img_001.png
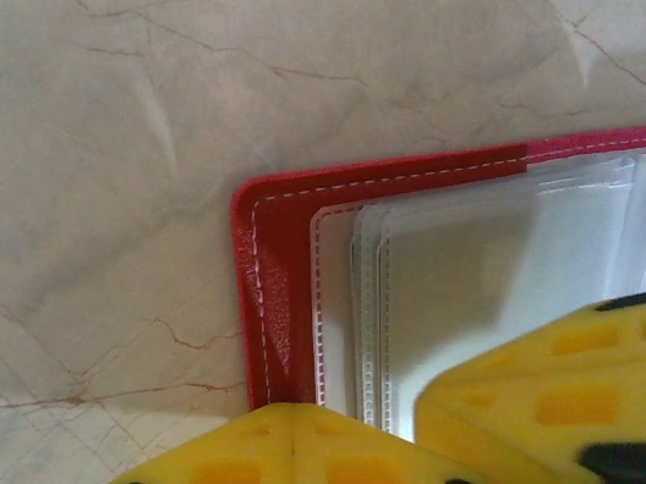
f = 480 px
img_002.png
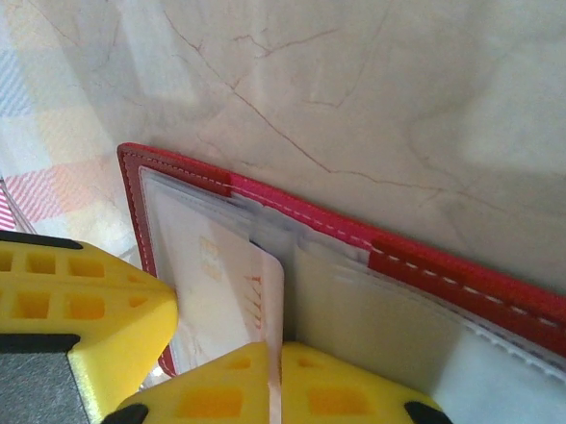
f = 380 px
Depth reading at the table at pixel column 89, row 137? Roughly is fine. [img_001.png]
Roughly 7 centimeters.
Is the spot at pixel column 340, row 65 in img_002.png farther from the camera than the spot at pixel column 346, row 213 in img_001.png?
Nope.
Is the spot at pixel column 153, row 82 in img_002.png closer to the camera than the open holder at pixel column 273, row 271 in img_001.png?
Nope.
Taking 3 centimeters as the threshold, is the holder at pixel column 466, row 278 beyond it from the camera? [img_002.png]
Yep.
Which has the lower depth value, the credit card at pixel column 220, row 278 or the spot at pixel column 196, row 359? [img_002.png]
The credit card at pixel column 220, row 278.
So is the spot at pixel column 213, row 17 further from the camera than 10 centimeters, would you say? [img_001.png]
Nope.
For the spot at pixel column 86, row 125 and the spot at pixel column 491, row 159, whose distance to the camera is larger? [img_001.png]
The spot at pixel column 491, row 159.
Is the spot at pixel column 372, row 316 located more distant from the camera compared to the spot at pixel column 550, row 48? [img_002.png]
Yep.
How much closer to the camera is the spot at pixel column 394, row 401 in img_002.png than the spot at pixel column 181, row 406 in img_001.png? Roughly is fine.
2 centimeters.
